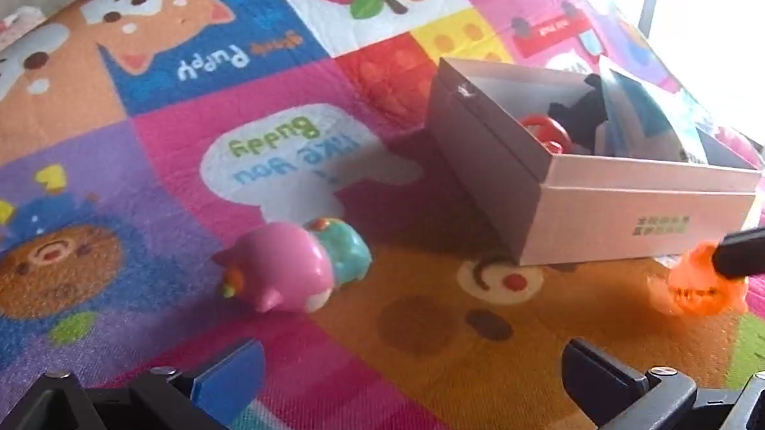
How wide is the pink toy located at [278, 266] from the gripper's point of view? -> My estimate is 1.9 in.
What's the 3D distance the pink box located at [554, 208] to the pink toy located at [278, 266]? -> Best guess: 5.7 in.
